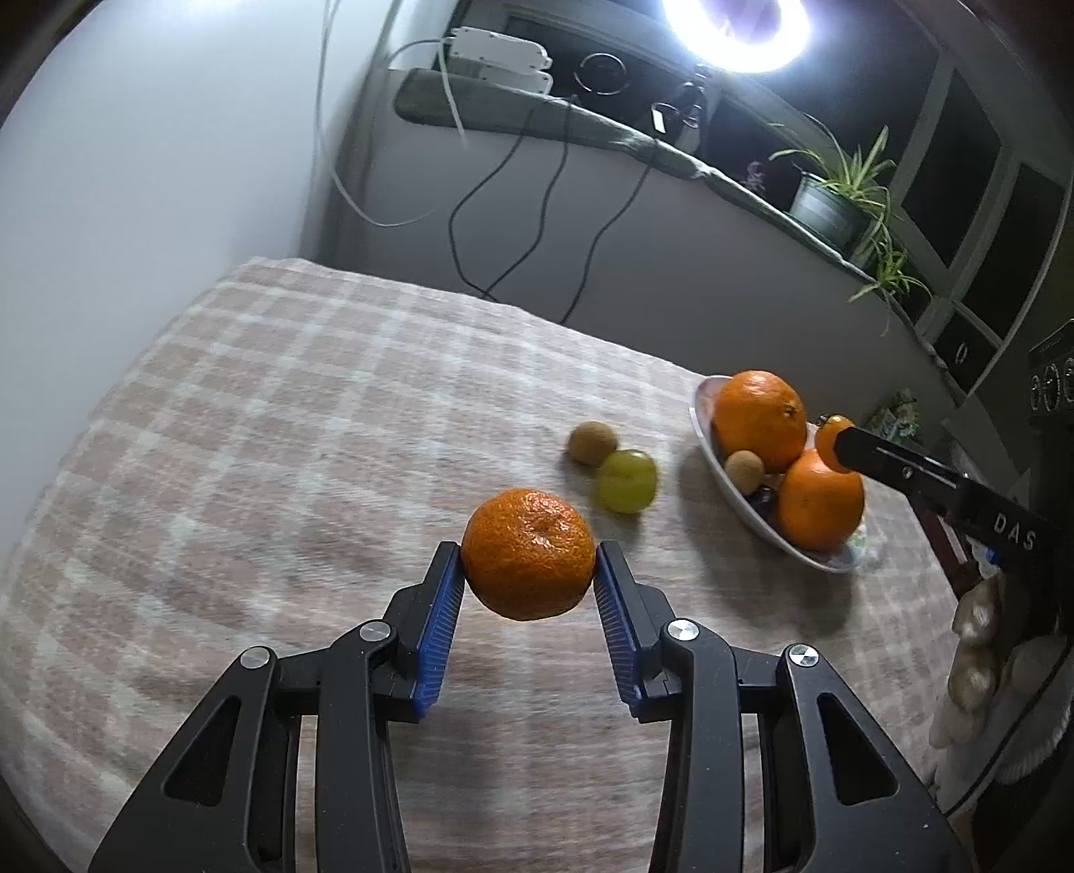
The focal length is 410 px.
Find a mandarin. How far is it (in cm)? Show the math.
Location: (527, 551)
Endpoints: (460, 555), (595, 555)
Span in the image = 595 − 460 = 135 px
Actual span ≈ 3.7 cm
Distance from the camera = focal length × actual span / span in the image = 410 × 3.7 / 135 = 11.2 cm
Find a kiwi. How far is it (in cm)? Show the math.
Location: (591, 442)
Endpoints: (572, 461), (608, 426)
Span in the image = √((608 − 572)² + (461 − 426)²) = 50 px
Actual span ≈ 2.8 cm
Distance from the camera = focal length × actual span / span in the image = 410 × 2.8 / 50 = 23.0 cm
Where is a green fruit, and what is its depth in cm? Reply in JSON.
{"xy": [625, 481], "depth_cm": 20.1}
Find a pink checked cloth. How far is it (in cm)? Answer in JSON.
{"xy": [282, 430], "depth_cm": 17.8}
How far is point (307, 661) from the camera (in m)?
0.069
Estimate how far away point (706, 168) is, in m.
0.448
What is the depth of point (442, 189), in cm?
47.0
